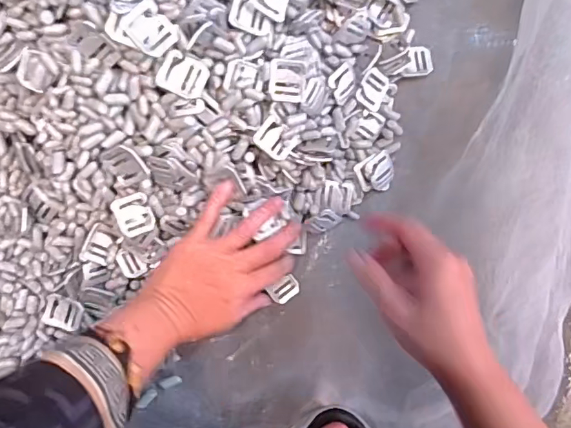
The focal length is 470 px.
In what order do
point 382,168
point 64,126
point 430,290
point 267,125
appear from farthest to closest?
point 382,168, point 267,125, point 64,126, point 430,290

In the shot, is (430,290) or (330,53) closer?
(430,290)

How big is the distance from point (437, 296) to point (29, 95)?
343mm

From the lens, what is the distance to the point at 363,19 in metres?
0.432

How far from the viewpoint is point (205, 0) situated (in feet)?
1.128

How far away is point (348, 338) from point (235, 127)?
0.774ft

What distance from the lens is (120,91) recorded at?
0.357m

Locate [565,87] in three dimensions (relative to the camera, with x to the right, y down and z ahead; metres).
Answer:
(0.242, -0.110, 0.409)

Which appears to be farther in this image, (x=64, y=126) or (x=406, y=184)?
(x=406, y=184)

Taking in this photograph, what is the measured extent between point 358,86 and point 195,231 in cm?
20.2

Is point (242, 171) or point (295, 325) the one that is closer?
point (242, 171)

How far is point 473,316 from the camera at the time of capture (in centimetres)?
32.6

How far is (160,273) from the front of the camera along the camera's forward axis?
1.336 feet

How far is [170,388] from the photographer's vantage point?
0.468 meters

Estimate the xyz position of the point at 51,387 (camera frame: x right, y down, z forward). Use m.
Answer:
(-0.140, 0.104, 0.275)

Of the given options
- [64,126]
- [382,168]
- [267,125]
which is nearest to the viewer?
[64,126]

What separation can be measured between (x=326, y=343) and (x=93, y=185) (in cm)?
26.8

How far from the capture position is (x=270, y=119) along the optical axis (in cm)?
40.0

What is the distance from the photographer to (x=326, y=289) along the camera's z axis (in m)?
0.476

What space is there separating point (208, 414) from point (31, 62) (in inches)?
14.07

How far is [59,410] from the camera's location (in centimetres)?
26.5

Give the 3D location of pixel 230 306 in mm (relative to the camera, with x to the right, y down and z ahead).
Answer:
(-49, 82, 414)

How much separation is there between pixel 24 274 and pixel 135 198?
13.4cm
